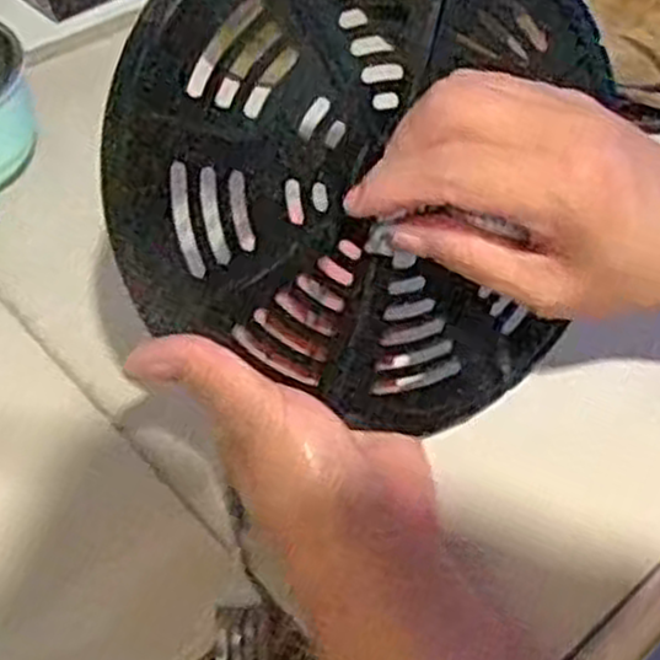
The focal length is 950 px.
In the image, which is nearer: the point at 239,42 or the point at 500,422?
the point at 239,42

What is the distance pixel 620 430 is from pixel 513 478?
0.191 ft

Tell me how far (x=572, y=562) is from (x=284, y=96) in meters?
0.211

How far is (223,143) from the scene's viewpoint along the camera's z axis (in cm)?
33.1

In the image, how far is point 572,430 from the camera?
41.1cm

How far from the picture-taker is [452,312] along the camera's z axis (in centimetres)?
37.7

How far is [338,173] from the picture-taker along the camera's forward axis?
34.5 cm

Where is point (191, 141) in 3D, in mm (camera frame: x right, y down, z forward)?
(-45, -63, 328)

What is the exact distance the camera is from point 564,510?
38.9 cm

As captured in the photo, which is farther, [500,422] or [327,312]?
[500,422]

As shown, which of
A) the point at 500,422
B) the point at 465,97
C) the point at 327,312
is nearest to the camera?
the point at 465,97

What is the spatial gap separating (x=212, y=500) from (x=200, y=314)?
82 mm

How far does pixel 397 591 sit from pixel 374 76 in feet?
0.589

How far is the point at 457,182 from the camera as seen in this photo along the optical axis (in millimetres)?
299

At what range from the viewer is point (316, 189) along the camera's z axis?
1.130 feet

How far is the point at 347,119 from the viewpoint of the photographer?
1.124ft

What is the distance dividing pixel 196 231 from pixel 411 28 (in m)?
0.105

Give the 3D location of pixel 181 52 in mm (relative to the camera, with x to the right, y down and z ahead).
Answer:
(-48, -91, 323)

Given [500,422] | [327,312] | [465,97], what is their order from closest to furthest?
1. [465,97]
2. [327,312]
3. [500,422]

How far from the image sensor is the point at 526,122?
0.306 meters

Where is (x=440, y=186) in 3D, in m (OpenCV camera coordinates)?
(0.036, -0.045, 0.301)

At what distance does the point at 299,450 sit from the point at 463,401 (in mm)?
91

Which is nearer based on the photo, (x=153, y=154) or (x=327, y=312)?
(x=153, y=154)
